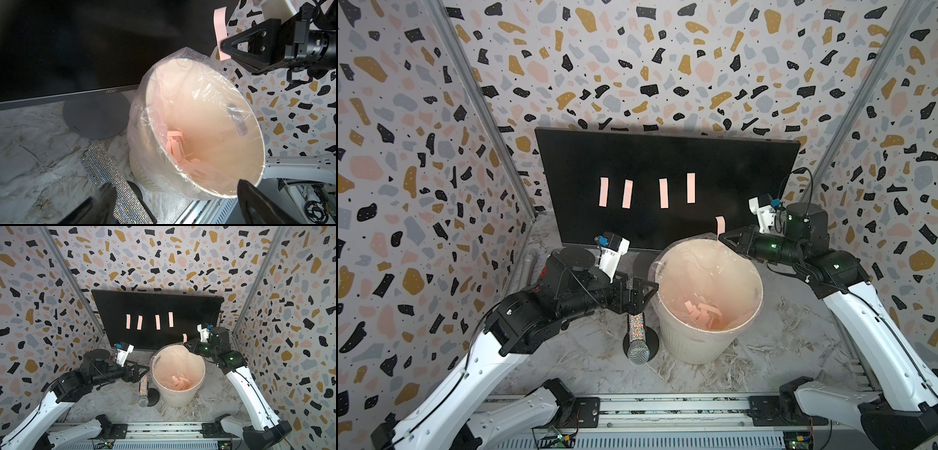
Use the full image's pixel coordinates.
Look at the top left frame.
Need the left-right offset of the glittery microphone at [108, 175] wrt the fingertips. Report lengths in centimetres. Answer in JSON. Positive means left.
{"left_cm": 10.5}
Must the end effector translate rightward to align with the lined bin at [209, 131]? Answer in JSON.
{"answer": true}
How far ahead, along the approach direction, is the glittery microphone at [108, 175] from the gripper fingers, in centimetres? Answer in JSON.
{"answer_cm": 7.2}
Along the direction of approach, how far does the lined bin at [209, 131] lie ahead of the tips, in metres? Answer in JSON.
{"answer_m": 0.247}
